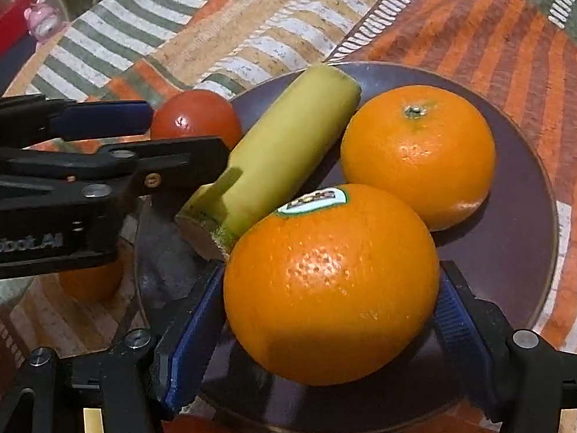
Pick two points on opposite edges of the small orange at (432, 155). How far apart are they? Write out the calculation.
Physical size ≈ 6.1 cm
Endpoints: (358, 111), (490, 189)
Size in the image = sqrt((490 - 358)^2 + (189 - 111)^2) = 153 px
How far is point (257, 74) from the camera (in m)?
0.22
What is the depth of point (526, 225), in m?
0.13
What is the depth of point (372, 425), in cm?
9.8
